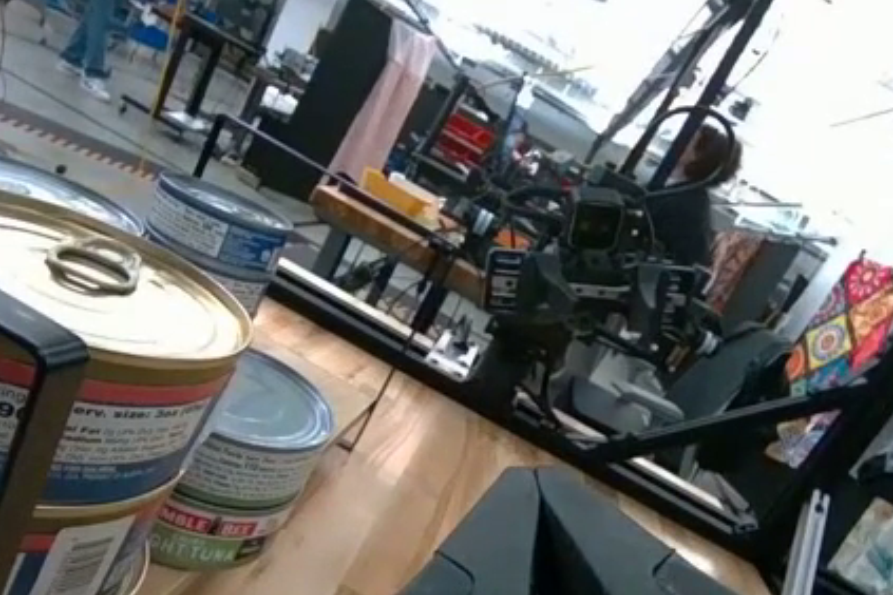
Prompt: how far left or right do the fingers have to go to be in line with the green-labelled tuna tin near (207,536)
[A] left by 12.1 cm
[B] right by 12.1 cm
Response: A

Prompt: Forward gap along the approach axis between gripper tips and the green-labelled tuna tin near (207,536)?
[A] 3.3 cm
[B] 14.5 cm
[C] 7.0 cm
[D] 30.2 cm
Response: B

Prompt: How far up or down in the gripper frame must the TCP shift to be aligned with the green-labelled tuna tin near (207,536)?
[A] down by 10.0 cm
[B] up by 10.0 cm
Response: A

